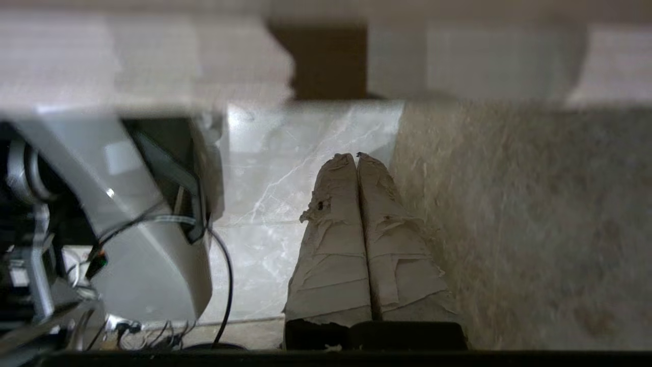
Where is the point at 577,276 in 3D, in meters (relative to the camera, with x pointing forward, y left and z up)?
(0.288, -0.224, -0.080)

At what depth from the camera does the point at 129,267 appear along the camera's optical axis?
46.5 cm

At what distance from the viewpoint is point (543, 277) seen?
12.88 inches

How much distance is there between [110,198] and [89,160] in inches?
1.94

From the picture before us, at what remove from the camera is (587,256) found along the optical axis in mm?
278

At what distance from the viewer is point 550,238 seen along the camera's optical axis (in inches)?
12.45

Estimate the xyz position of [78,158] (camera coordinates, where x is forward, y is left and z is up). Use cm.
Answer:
(36.1, 26.8, 3.0)

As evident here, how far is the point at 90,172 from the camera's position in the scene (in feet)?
1.217

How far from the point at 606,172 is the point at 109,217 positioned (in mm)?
513

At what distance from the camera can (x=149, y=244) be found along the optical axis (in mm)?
437

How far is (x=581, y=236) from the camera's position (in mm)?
283

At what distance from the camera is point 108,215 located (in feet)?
1.339

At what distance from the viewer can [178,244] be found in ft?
1.515

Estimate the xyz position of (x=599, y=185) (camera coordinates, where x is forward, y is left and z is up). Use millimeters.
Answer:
(263, -223, 0)
